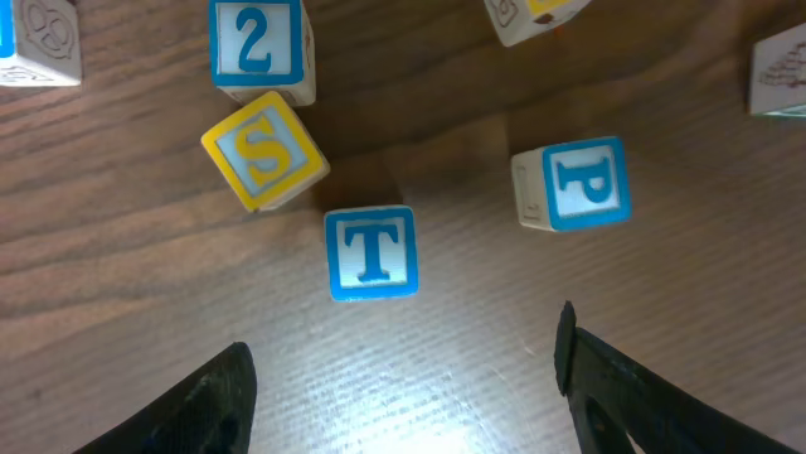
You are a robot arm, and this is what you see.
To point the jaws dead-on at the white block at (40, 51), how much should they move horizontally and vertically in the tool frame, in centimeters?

The gripper should go 12.2cm to the left and 6.8cm up.

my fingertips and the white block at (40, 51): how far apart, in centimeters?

roughly 15.9cm

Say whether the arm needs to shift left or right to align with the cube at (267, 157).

Going by the photo, left.

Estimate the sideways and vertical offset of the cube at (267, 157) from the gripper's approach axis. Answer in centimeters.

To line the gripper up with the cube at (267, 157) in its own frame, it should move 4.4cm to the left and 3.5cm up.

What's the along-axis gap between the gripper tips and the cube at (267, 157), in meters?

It's 0.061m.

